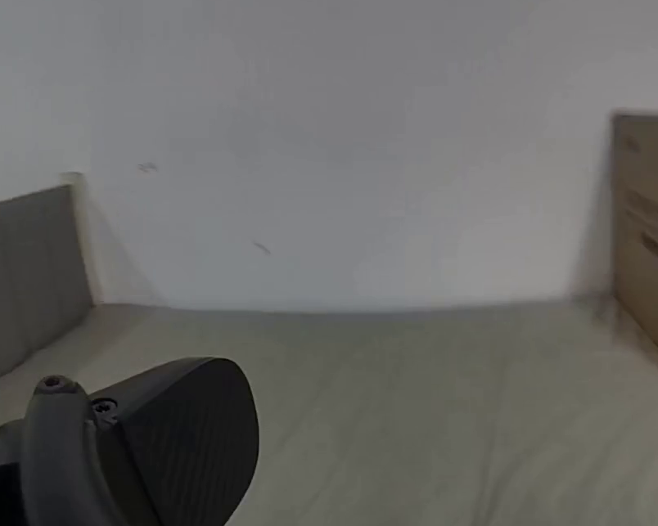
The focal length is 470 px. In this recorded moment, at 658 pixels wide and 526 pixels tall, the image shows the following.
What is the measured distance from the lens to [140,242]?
53.85 inches

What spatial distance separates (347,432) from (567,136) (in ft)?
2.792

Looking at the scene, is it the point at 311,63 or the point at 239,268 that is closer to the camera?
the point at 311,63

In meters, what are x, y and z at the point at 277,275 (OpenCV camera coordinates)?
(-0.139, 0.036, 1.293)

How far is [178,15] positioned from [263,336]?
2.785 feet

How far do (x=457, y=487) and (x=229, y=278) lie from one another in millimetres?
880

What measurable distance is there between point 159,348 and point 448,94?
940 mm

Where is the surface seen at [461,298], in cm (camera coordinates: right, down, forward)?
(34.1, 9.8, 120.7)

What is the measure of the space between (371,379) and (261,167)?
601mm

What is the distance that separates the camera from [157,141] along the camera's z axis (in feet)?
4.129

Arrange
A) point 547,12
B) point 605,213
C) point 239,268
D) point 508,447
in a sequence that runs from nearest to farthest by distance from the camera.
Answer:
1. point 508,447
2. point 547,12
3. point 605,213
4. point 239,268

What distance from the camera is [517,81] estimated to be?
3.263ft

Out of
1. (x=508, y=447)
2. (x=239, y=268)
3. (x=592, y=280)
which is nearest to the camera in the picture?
(x=508, y=447)

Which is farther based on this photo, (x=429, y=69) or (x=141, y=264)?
(x=141, y=264)

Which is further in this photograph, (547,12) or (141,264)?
(141,264)

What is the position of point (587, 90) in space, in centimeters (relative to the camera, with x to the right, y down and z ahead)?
(62.4, -41.7, 95.9)

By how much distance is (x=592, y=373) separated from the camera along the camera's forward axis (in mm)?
790

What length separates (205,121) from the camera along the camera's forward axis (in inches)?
47.53

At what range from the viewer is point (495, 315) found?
112.0 centimetres

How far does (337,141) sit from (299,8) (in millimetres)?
349

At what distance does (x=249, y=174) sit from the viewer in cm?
122.3

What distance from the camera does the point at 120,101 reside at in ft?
4.113

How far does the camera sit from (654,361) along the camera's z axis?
759 mm
